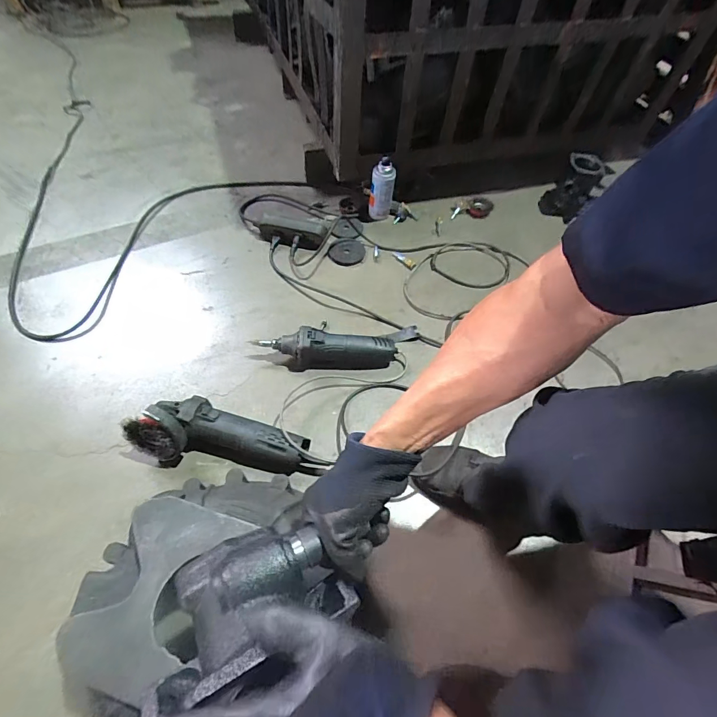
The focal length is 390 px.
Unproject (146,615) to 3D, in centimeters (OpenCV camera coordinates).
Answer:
(-21.8, 26.3, 40.4)

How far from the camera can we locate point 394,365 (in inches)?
32.15

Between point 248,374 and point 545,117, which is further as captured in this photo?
point 545,117

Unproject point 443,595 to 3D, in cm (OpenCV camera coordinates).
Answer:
(12.8, 35.6, 59.1)

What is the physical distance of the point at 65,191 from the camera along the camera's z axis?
1087mm

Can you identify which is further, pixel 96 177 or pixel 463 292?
pixel 96 177

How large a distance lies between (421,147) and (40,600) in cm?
121.0

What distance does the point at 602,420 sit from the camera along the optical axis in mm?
270

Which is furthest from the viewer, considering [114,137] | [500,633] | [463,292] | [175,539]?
[114,137]

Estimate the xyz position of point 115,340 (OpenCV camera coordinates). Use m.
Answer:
(-0.501, -0.038, 0.812)

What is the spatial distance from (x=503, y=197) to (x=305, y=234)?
621mm

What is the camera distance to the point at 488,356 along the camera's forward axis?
0.320 metres

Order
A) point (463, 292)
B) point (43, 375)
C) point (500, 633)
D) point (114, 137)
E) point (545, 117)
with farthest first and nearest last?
1. point (114, 137)
2. point (545, 117)
3. point (463, 292)
4. point (43, 375)
5. point (500, 633)

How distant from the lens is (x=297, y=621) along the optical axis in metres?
0.276

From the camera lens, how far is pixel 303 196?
1127 mm

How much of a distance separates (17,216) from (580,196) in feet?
4.874

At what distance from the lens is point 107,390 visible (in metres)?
0.750

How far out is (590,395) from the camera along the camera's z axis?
29.9cm

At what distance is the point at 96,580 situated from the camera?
448 millimetres

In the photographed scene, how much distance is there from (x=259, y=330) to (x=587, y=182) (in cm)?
97.7

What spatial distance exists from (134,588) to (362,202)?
1012mm

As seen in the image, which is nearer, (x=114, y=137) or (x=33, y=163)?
(x=33, y=163)

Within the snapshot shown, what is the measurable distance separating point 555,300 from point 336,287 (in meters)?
0.659
